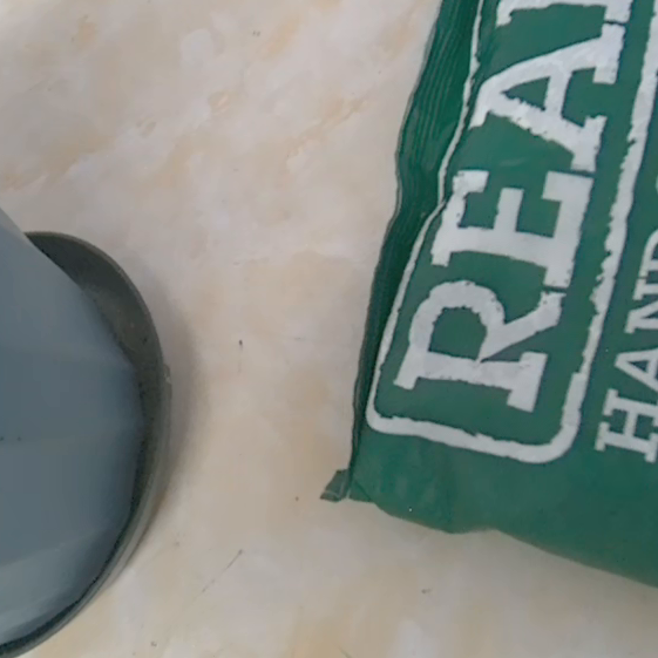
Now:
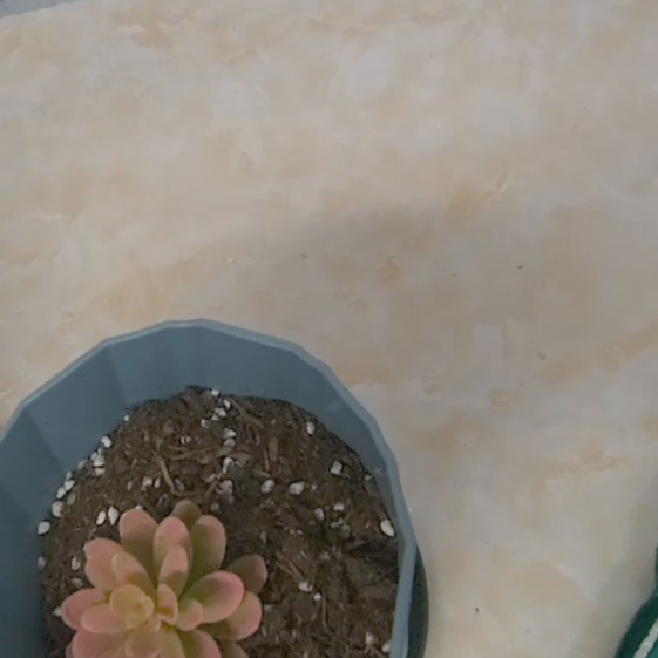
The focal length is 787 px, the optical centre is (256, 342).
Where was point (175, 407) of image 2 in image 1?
out of view
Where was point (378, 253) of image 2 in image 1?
[70, 22]
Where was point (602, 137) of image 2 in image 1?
out of view
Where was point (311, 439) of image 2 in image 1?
out of view
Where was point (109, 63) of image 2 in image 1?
out of view
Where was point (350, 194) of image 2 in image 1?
out of view
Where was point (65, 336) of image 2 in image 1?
out of view
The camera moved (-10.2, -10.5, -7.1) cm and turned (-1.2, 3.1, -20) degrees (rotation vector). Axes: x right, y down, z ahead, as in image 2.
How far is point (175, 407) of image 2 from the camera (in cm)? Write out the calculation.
In image 1: out of view, so can't triangulate
Depth by eye ≈ 27.2 cm
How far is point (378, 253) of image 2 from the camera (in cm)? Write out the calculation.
In image 1: (70, 22)
Lens distortion: small, but non-square pixels can throw off triangulation
Depth by eye ≈ 37.4 cm
